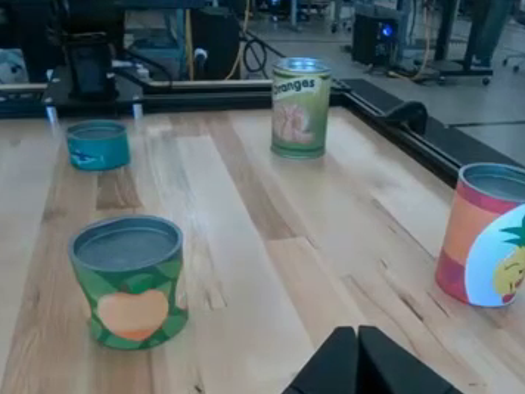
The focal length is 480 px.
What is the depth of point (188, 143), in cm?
58.7
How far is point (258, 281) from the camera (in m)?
0.359
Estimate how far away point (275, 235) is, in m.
0.416
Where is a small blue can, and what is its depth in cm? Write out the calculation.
Position in the image: (99, 148)
Edge pixels: (68, 146), (127, 146)
Size in the image = 127 - 68 = 59 px
Real size ≈ 5.9 cm
Depth = focal length · real size / size in the image = 480 · 5.9 / 59 = 48.0 cm
